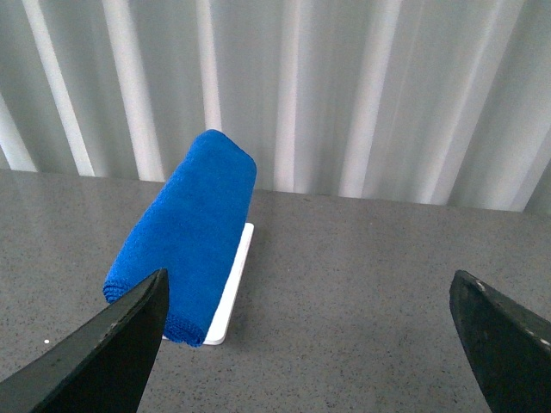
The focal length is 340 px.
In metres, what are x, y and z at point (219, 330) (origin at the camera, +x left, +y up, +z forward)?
(0.069, -0.148, 0.424)

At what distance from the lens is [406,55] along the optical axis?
587 millimetres

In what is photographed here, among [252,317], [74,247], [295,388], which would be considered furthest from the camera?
[74,247]

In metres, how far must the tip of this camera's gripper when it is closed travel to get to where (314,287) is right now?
0.411

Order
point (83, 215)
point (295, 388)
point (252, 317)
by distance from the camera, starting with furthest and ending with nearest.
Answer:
1. point (83, 215)
2. point (252, 317)
3. point (295, 388)

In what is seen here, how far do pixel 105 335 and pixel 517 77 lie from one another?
75.4 centimetres

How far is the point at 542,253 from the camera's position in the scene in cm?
59.8

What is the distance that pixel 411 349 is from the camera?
415 mm

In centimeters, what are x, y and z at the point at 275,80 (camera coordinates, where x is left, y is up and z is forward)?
(0.1, 24.2, 63.2)

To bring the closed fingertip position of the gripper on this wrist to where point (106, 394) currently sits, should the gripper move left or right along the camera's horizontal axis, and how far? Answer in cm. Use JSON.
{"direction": "left", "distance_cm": 4.4}

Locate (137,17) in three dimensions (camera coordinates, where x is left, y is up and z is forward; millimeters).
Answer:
(235, 331, 580)

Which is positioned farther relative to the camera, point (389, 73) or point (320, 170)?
point (320, 170)

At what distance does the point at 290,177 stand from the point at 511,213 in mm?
472

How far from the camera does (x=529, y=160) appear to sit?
0.650m

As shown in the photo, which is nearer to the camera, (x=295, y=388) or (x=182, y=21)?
(x=295, y=388)

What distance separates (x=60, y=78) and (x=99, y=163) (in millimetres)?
186

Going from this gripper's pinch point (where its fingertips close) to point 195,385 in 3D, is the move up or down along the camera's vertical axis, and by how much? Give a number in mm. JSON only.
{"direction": "down", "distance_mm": 164}

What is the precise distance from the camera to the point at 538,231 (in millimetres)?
660

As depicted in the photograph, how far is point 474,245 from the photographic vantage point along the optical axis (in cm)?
60.9

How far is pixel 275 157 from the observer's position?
2.346ft

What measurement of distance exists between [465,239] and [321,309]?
0.336m

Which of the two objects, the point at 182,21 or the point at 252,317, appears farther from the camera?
the point at 182,21

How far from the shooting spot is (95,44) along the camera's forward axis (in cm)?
63.1

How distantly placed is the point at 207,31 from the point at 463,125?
48.9 cm

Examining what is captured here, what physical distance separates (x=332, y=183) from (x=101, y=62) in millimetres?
517

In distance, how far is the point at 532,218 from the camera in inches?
27.78

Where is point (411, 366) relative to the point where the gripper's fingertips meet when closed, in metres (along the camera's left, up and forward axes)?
(-0.150, -0.158, 0.295)
